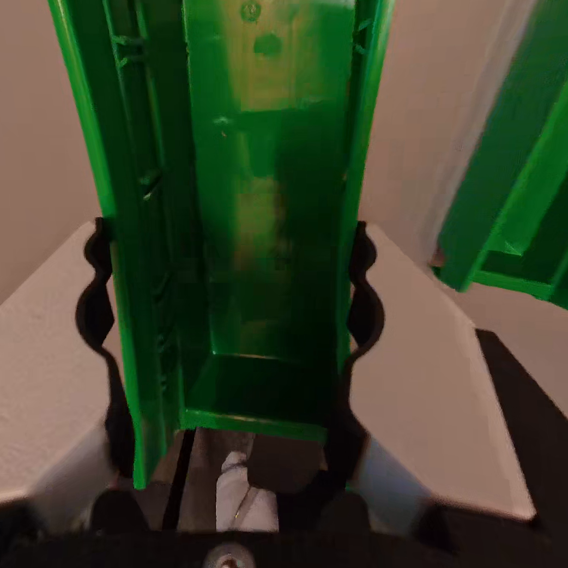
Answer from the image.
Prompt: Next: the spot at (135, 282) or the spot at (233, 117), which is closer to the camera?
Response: spot at (135, 282)

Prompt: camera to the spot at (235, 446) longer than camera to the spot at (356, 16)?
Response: Yes

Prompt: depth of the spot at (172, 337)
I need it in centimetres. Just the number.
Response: 20

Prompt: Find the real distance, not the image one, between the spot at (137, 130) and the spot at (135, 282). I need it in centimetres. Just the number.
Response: 6

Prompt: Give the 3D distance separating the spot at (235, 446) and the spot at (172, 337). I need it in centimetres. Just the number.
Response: 116

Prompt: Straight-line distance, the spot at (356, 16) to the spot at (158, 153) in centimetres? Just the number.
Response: 9

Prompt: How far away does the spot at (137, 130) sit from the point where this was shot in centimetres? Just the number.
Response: 15

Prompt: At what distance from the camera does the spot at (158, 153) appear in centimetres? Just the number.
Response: 17

